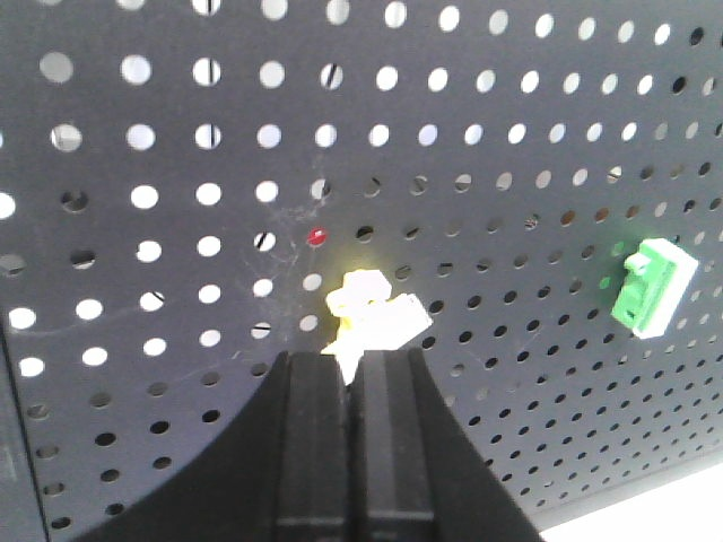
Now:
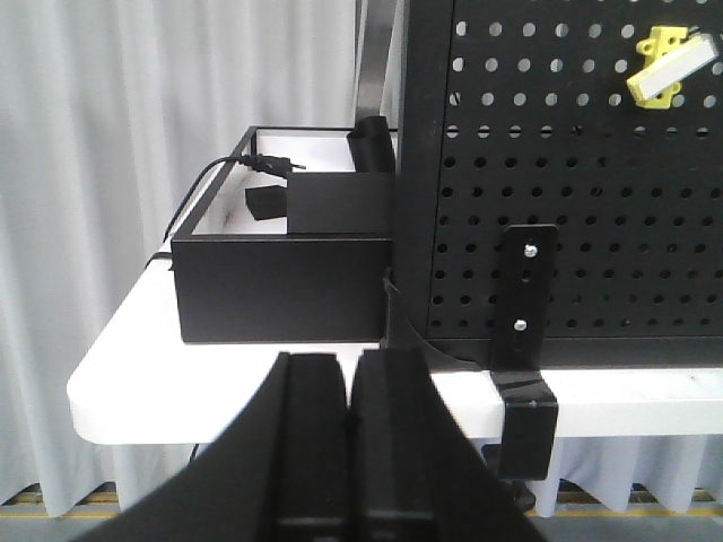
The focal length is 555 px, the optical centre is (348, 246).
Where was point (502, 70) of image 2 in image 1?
[119, 360]
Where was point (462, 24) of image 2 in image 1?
[23, 311]
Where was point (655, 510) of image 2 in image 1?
hidden
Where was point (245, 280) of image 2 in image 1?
out of view
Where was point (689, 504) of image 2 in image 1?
hidden
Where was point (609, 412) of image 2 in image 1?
out of view
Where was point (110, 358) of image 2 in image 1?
out of view
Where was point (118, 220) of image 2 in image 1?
out of view
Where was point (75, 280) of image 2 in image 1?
out of view
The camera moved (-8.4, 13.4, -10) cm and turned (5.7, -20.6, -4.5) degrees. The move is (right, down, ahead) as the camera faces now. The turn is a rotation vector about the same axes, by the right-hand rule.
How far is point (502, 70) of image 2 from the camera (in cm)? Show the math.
In image 1: (119, 360)
Lens distortion: small
Corrected for the turn = (119, 360) rotated by (-5.7, 20.6, 4.5) degrees = (318, 398)
Parallax in y = 398 - 70 = 328 px
Pixels from centre = 398 - 246 = 152 px
Depth = (focal length * move down - pixels from centre * move ahead) / parallax = (555 * 13.4 - 152 * (-10)) / 328 = (7437 - (-1520)) / 328 = 8957 / 328 = 27.3 cm
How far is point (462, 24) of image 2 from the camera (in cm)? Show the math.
In image 1: (23, 311)
Lens distortion: small
Corrected for the turn = (23, 311) rotated by (-5.7, 20.6, 4.5) degrees = (245, 341)
Parallax in y = 341 - 24 = 317 px
Pixels from centre = 341 - 246 = 95 px
Depth = (focal length * move down - pixels from centre * move ahead) / parallax = (555 * 13.4 - 95 * (-10)) / 317 = (7437 - (-950)) / 317 = 8387 / 317 = 26.5 cm
